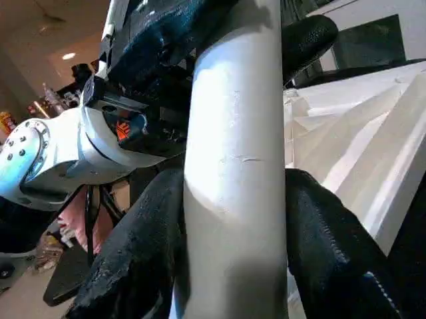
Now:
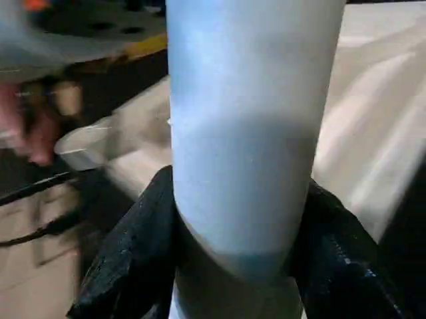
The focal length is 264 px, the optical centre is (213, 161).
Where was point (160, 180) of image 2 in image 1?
on the gripper
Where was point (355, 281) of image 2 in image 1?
on the gripper
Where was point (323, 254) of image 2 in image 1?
on the gripper
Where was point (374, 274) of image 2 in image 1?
on the gripper
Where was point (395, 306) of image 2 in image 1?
on the gripper
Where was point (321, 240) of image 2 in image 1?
on the gripper
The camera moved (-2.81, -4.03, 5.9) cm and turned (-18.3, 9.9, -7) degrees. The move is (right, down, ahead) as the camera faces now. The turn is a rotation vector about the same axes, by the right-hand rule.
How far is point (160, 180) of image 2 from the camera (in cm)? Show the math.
Match in image 1: it moves with the camera, so can't triangulate
Depth by eye ≈ 8.4 cm
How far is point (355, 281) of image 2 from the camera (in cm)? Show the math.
Match in image 1: it moves with the camera, so can't triangulate
Depth by eye ≈ 6.2 cm
